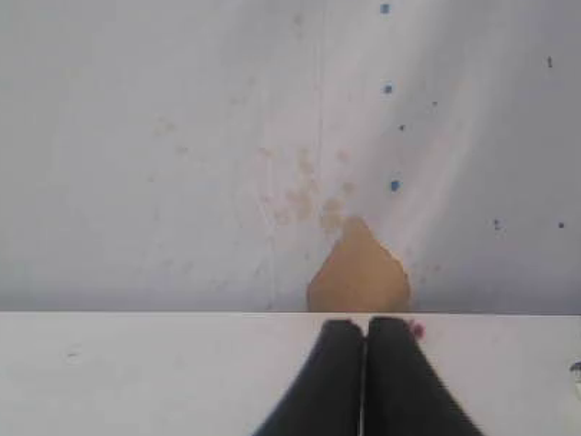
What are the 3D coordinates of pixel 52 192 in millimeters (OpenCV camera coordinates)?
(-259, -29, 806)

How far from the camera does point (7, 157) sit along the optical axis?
796mm

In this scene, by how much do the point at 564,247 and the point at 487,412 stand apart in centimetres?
26.9

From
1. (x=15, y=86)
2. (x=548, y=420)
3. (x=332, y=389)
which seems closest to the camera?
(x=332, y=389)

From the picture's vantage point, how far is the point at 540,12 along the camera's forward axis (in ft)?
2.23

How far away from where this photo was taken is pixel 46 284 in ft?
2.78

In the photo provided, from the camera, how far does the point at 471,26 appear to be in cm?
69.5

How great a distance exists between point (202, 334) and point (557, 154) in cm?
41.7

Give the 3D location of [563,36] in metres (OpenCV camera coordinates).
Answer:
(0.276, -0.184, 0.687)

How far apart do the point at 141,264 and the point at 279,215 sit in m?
0.17

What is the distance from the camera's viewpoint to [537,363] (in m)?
0.65

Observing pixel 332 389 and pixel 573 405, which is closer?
pixel 332 389

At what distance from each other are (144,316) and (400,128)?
345mm

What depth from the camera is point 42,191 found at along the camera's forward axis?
80.7 cm

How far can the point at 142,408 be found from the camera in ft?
2.01

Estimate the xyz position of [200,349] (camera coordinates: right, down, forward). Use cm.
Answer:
(-8.7, 12.8, 71.4)

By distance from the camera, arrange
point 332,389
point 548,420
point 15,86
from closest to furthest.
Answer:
point 332,389 → point 548,420 → point 15,86

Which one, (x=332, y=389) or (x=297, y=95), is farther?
(x=297, y=95)

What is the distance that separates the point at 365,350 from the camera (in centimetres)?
10.3

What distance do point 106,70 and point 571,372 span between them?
1.776 feet

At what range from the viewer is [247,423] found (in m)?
0.58

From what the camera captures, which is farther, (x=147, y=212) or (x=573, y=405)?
(x=147, y=212)

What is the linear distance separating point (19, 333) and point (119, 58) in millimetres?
300
